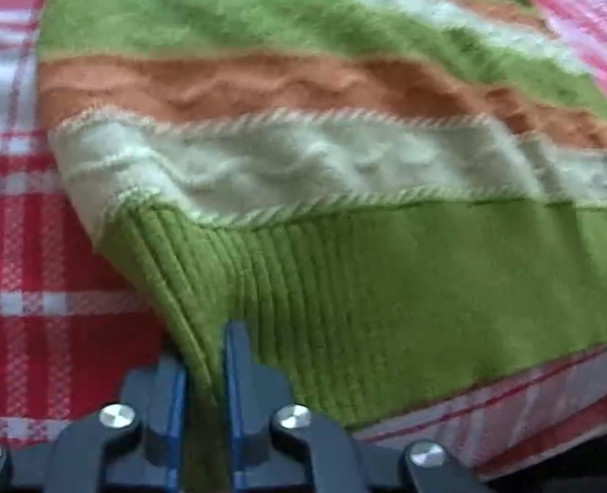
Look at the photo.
The 3D distance between the knitted sweater near 288,80 and the green ribbed hem near 359,293 comes to 0.084m.
The green ribbed hem near 359,293 lies at roughly 0.141m from the camera.
Comparing the spot at 175,273 with the knitted sweater near 288,80, the object at greater depth is the knitted sweater near 288,80.
The spot at 321,236 has a depth from the camera of 0.141m.
Looking at the spot at 130,148 and the spot at 484,279, the one further back is the spot at 484,279.
